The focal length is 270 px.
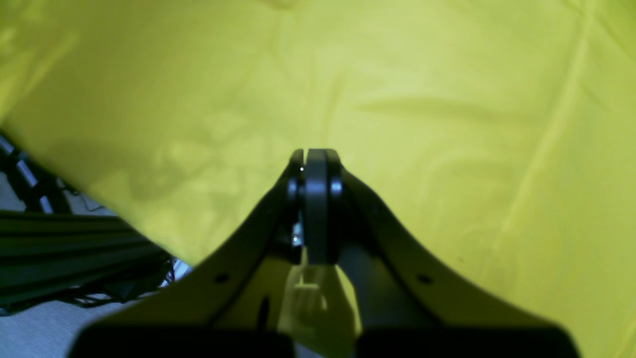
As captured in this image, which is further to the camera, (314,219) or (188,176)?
(188,176)

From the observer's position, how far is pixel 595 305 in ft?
0.748

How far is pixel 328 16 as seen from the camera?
0.754 ft

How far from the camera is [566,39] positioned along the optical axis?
260 mm

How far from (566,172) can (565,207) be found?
3.1 cm

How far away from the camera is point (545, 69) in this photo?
253 millimetres

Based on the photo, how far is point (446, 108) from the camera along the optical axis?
235 mm

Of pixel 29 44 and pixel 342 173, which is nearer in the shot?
pixel 342 173

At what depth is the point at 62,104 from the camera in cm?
20.4

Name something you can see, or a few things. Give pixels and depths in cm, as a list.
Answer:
- table (447,99): 23.6 cm

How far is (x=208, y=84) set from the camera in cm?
21.8

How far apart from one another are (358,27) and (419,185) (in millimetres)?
144

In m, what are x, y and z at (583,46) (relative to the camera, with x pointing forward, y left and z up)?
(0.262, -0.259, 0.130)

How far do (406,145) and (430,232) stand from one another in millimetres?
73

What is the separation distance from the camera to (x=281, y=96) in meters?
0.222

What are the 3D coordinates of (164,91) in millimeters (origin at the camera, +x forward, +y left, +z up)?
(215, 123, 70)

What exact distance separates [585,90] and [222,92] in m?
0.334
